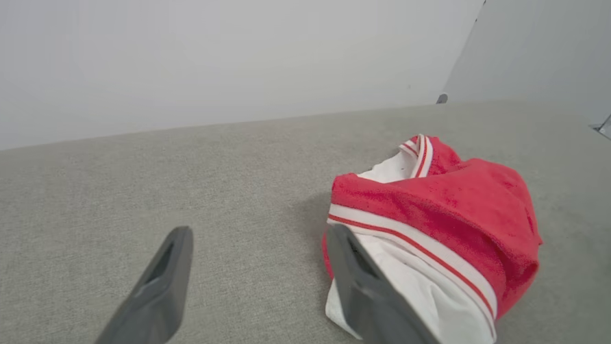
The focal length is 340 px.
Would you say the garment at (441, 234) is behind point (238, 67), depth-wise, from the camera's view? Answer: nope
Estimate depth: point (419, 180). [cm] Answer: ~27.7 centimeters
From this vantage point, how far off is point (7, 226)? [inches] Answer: ~10.6 inches
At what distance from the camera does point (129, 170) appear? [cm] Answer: ~34.8 centimeters
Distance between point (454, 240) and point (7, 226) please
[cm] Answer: ~37.9 centimeters
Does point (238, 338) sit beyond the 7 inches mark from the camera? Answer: yep
